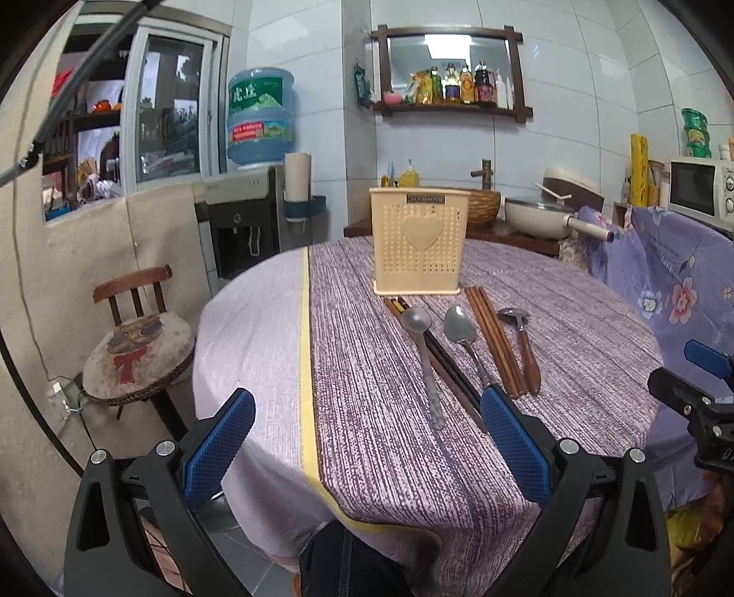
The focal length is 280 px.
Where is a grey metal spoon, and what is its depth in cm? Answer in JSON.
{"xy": [425, 358], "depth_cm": 26.3}
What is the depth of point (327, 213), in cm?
107.6
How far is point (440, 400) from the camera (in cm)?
21.8
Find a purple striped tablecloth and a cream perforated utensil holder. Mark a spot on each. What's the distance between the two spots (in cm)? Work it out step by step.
Purple striped tablecloth: at (367, 331), depth ≈ 32.3 cm
Cream perforated utensil holder: at (420, 240), depth ≈ 37.9 cm
Difference across the image ≈ 14.1 cm
Depth difference = 37.9 − 32.3 = 5.6 cm
Distance = √(difference across the image² + depth difference²) = √(14.1² + 5.6²) = 15.2 cm
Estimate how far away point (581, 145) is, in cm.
90.9
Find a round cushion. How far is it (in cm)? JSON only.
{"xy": [138, 358], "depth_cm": 42.7}
